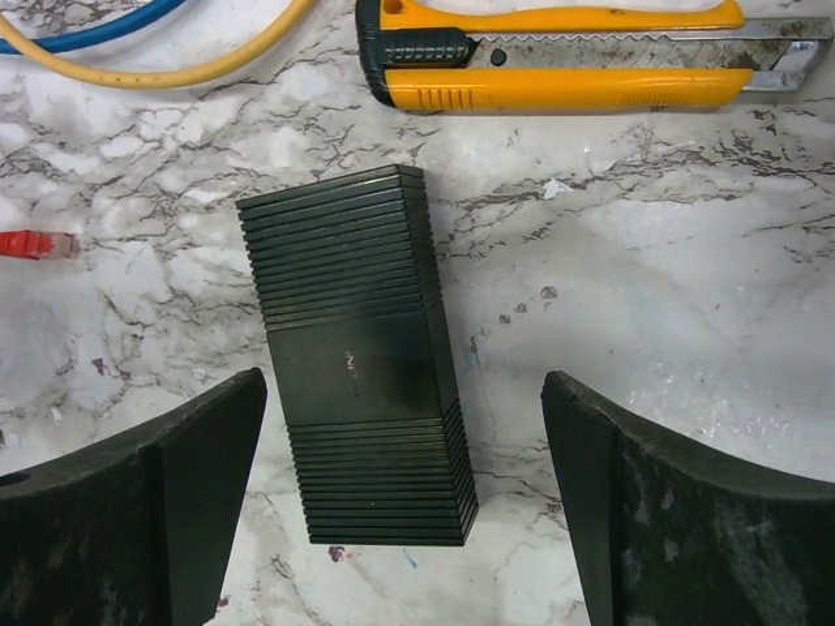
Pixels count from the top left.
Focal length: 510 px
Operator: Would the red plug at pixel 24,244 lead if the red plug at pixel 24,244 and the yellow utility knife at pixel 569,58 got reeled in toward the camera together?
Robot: no
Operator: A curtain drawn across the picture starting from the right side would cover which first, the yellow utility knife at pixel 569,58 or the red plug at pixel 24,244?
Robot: the yellow utility knife
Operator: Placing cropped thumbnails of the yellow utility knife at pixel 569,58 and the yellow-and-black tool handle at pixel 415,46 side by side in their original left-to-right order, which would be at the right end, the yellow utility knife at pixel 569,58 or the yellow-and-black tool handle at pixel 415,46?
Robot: the yellow utility knife
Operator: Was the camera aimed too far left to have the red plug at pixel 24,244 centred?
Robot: no
